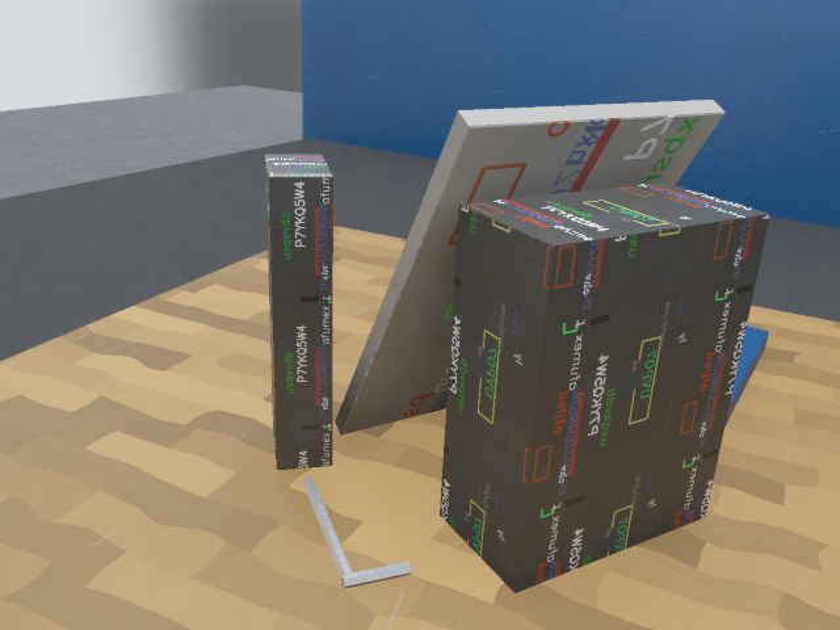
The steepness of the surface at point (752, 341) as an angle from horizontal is 1 deg.
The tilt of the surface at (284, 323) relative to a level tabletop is 90 deg.
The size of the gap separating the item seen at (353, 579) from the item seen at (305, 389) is 0.5 in.
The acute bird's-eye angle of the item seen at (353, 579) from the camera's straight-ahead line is 21 deg.
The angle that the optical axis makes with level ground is 22 deg.
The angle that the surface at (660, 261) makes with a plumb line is 0 deg.
